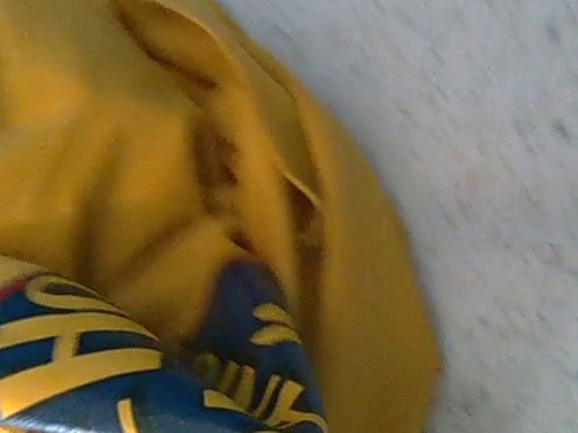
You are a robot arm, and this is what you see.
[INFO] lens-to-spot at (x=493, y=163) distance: 18.2 centimetres
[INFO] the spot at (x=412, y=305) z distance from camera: 17.8 centimetres
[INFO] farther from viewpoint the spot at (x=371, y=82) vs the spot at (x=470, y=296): the spot at (x=371, y=82)
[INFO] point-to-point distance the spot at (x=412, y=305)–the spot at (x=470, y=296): 1.6 centimetres
